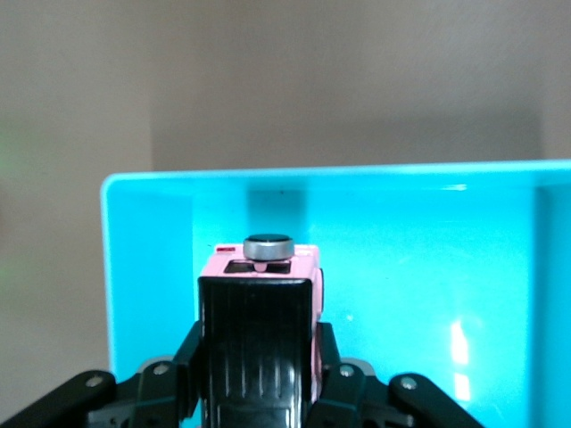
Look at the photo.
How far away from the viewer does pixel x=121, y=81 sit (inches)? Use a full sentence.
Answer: Pixel x=121, y=81 sits 13.7 inches from the camera.
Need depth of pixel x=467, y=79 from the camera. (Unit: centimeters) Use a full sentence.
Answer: The distance between the lens and pixel x=467, y=79 is 26.3 centimeters.
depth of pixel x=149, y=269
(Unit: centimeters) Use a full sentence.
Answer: In camera coordinates, pixel x=149, y=269 has a depth of 28.0 centimeters.
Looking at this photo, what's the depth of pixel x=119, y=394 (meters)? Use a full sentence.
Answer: Pixel x=119, y=394 appears at a camera distance of 0.110 meters.
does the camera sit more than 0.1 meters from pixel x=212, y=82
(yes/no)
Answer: yes
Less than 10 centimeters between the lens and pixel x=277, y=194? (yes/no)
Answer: no
